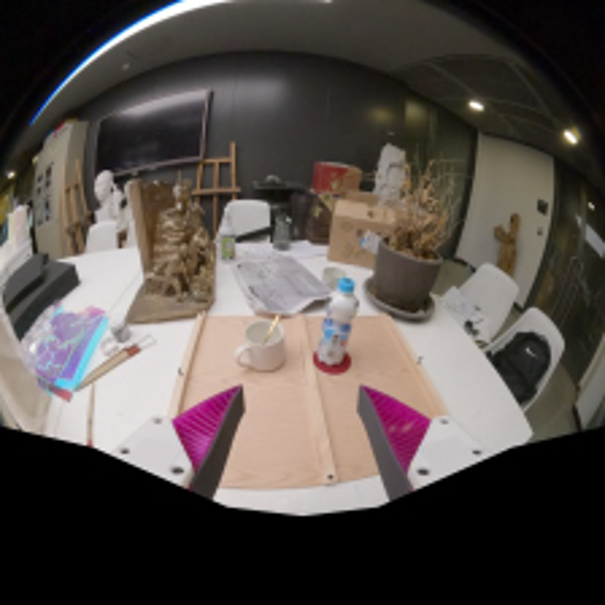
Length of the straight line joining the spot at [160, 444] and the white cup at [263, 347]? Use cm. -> 38.2 cm
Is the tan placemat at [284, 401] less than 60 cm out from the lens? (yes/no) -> Yes
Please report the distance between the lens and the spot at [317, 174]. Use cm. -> 202.3 cm
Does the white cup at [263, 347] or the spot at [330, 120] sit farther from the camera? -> The spot at [330, 120]
